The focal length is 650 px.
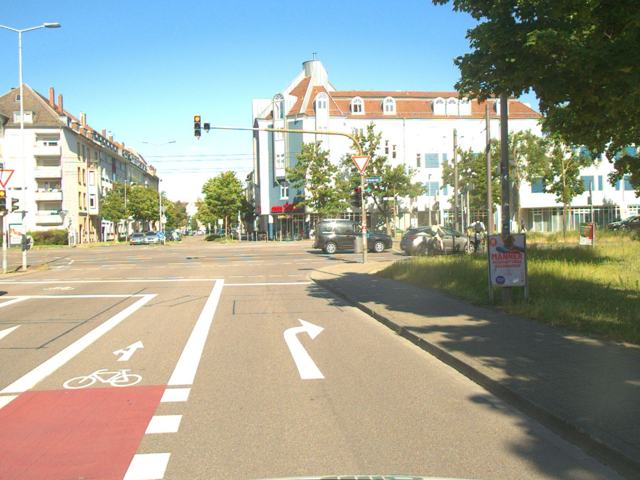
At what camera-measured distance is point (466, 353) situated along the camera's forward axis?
7.44 meters

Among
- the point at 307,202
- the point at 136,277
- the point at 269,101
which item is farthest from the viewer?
the point at 269,101

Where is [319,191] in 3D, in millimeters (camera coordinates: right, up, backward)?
(-10, 4564, -63843)

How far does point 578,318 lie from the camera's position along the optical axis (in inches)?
360

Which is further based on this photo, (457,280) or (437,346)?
(457,280)

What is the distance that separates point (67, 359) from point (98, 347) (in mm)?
834

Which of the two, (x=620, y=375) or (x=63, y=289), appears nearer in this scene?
(x=620, y=375)

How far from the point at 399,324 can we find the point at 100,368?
4.54 m

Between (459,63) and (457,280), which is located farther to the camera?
(457,280)

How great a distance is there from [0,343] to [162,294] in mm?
7562

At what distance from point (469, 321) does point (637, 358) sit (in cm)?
324

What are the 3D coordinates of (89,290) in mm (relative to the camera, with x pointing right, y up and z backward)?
(-6391, -1339, -18065)

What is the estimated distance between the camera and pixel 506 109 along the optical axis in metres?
11.5

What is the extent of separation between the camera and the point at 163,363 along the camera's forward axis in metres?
7.84

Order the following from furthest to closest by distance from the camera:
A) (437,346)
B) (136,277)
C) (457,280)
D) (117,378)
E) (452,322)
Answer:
(136,277) > (457,280) > (452,322) > (437,346) > (117,378)

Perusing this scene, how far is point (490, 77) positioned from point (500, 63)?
1.56 feet

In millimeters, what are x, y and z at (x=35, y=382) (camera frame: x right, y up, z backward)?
(-3011, -1438, -6933)

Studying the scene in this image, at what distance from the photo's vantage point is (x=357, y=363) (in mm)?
7630

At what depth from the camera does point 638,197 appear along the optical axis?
7646cm

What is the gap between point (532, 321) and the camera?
941cm

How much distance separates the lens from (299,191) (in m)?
75.0

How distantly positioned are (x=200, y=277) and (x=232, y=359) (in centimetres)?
1461

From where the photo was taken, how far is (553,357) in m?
6.99
